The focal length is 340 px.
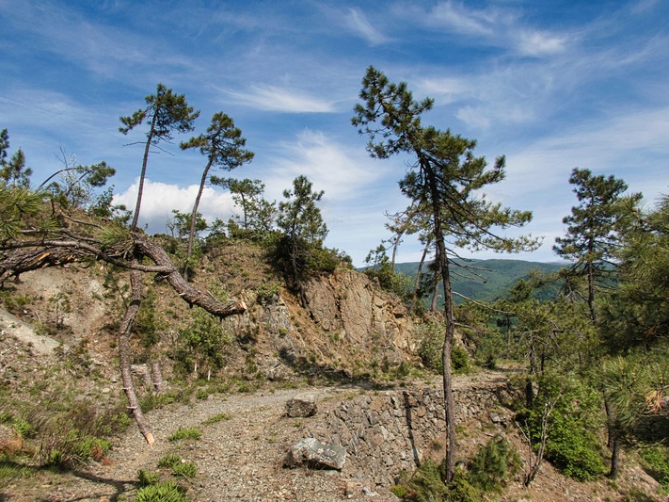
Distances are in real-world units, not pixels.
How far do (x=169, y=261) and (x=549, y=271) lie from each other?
89.8 feet

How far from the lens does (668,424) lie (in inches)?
200

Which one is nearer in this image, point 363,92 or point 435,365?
point 363,92

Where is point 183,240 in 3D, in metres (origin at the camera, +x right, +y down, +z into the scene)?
(-12.18, -0.82, 27.13)

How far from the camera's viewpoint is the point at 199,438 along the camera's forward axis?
9.95 metres

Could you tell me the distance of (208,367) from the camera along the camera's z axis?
1733 cm

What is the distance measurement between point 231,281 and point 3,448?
1729 centimetres

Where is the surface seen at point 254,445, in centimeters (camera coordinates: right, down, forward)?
(-230, 557, 971)

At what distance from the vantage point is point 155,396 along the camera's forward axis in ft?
44.0

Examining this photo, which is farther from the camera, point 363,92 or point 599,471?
point 599,471

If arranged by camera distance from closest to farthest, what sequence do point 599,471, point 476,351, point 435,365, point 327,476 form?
point 327,476, point 599,471, point 435,365, point 476,351

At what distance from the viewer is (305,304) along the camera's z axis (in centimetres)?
2461

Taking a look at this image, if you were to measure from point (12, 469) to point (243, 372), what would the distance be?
1255 cm

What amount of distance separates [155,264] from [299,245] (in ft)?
72.4

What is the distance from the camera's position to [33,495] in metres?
5.47

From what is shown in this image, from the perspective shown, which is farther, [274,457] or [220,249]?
[220,249]

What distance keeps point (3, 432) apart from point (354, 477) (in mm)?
8319

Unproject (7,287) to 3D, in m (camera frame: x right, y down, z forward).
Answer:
(-14.58, 1.64, 14.90)

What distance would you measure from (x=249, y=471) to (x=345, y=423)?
4751 mm

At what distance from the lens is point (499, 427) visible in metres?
16.8

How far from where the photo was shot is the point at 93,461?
302 inches

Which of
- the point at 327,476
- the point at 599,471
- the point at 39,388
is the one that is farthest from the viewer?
the point at 599,471

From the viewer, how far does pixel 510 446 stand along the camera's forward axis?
15.2 metres
